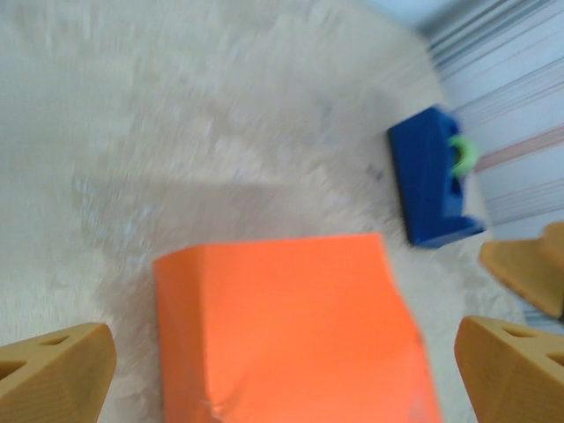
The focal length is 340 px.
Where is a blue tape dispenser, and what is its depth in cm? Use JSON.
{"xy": [431, 176], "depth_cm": 37.6}
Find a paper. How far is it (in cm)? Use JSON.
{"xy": [282, 326], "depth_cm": 15.3}
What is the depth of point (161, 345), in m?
0.18
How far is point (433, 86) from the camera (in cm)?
60.1
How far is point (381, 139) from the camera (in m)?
0.42
